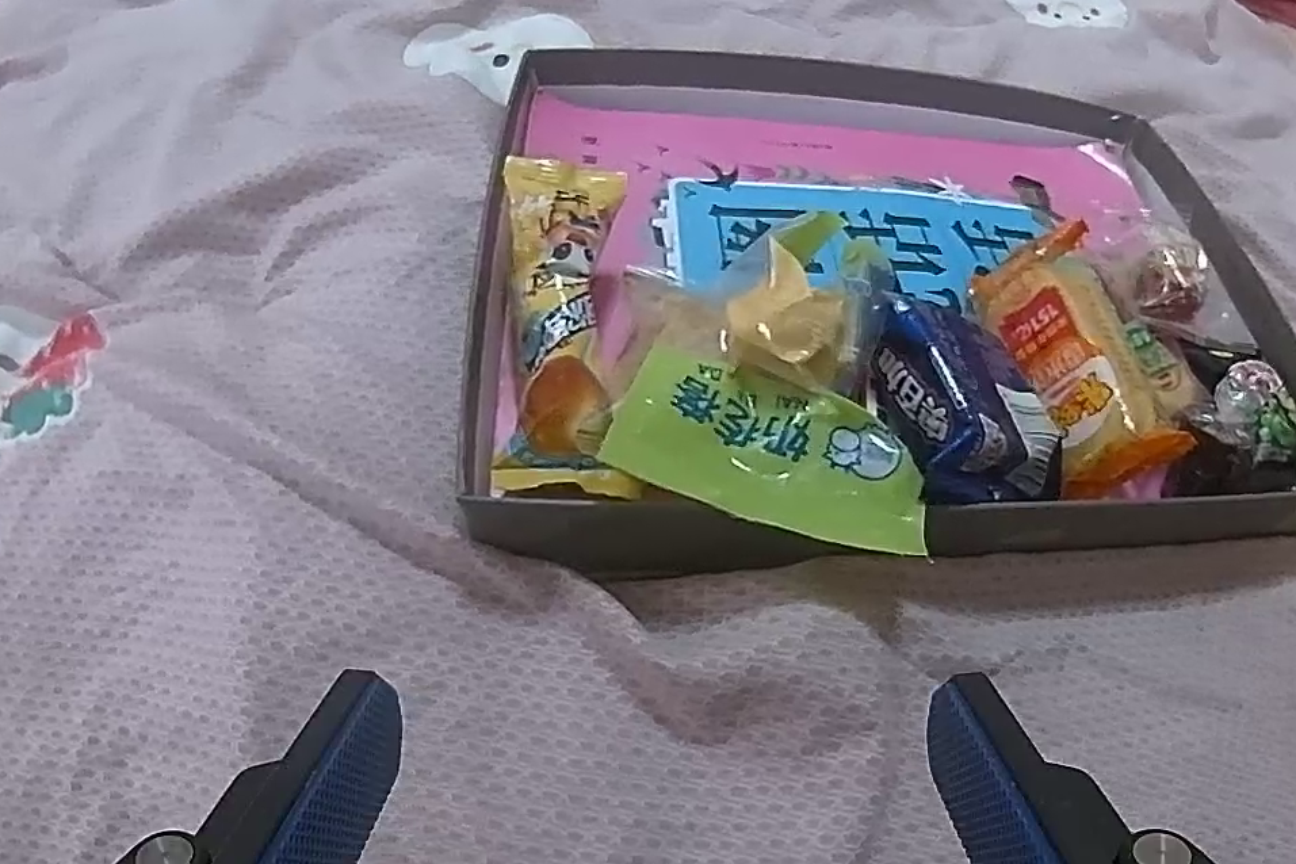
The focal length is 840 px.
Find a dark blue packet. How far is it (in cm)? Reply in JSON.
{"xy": [948, 402], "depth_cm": 20.3}
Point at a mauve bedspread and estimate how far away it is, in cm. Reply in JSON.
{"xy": [149, 375], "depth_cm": 23.6}
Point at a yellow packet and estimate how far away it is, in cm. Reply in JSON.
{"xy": [555, 321], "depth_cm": 22.5}
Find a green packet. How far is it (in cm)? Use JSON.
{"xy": [772, 457], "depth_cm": 20.1}
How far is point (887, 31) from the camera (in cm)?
40.2
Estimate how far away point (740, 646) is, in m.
0.194
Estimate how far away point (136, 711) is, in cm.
17.7
